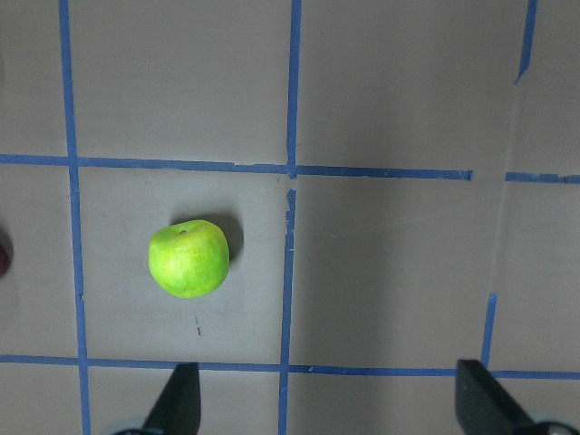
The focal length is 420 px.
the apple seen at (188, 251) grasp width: 8 centimetres
